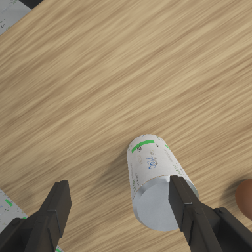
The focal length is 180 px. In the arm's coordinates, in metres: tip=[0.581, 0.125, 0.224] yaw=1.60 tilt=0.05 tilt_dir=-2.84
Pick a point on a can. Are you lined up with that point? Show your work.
Can: at (153, 181)
Where the gripper would land: (118, 134)
Gap right in the picture ≈ 0.032 m
Gap up in the picture ≈ -0.004 m
Picture right, in the arm's axes = (cos(yaw), sin(yaw)) = (cos(1.60), sin(1.60)) = (-0.029, 1.000)
Picture up, in the arm's axes = (-sin(yaw), cos(yaw)) = (-1.000, -0.029)
Move = gap right × picture right + gap up × picture up = 0.032 × (-0.029, 1.000) + (-0.004) × (-1.000, -0.029) = (0.003, 0.032) m
Target = tip + move = (0.581, 0.125) + (0.003, 0.032) = (0.584, 0.157) m
Distance to move = √(0.003² + 0.032²) = 0.032 m
Lined up (within 0.02 m)? 0.032 ≥ 0.02, so no
